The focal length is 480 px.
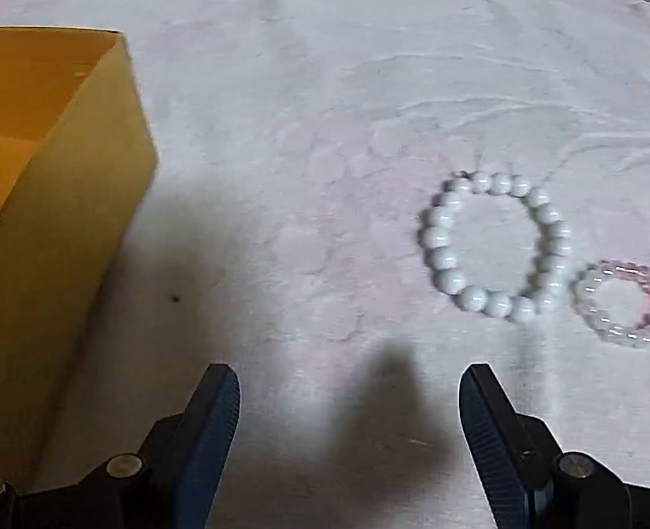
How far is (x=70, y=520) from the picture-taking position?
0.066 metres

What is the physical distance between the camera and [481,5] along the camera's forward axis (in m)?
0.306

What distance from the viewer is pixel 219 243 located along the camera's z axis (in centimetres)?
17.2

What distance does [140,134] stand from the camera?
0.151 m

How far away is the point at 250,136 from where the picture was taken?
0.201 m

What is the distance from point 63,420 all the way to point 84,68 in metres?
0.114

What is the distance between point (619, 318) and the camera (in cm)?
16.2

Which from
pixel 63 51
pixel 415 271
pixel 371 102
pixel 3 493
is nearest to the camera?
pixel 3 493

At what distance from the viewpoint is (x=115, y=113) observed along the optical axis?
0.130 metres

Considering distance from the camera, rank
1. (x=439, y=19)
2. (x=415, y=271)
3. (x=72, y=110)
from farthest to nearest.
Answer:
1. (x=439, y=19)
2. (x=415, y=271)
3. (x=72, y=110)

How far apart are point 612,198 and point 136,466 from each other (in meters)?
0.221

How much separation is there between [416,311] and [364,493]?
64 millimetres

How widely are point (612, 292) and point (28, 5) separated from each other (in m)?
0.440

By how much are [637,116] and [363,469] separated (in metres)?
0.268

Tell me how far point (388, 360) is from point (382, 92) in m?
0.138

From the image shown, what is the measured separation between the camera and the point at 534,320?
0.161 meters

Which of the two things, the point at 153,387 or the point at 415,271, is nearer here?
the point at 153,387

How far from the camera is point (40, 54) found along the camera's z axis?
0.133 m

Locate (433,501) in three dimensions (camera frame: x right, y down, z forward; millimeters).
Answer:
(31, 71, 127)

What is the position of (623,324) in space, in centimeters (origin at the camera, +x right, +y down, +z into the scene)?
(11.7, 2.4, 16.1)

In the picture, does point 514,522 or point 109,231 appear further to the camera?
point 109,231

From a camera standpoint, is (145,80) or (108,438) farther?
(145,80)

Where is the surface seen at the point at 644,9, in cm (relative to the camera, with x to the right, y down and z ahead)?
(35.9, -28.7, 39.3)
